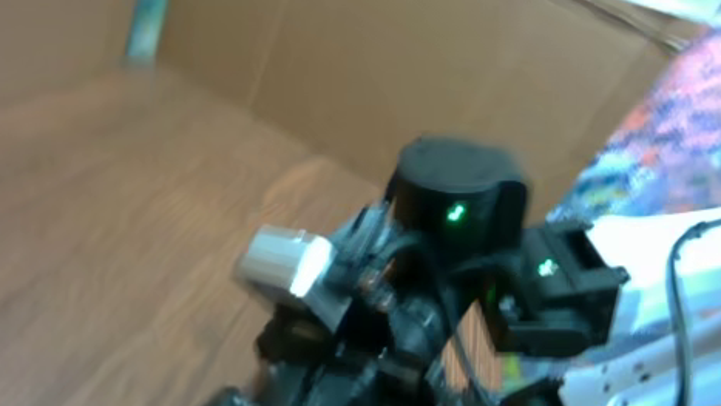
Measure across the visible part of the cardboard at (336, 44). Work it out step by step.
True span: about 82.0 cm
Edge pixels: (170, 5), (624, 114)
Span in pixels = sqrt((624 - 170)^2 + (114 - 5)^2) = 467 px
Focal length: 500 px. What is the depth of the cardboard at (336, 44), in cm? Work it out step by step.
Distance = focal length * true span / span in pixels = 500 * 82.0 / 467 = 87.8 cm
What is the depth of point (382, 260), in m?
0.223
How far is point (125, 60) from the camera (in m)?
0.928
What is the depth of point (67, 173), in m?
0.640
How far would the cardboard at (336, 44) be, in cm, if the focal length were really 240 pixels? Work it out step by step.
Distance = focal length * true span / span in pixels = 240 * 82.0 / 467 = 42.1 cm
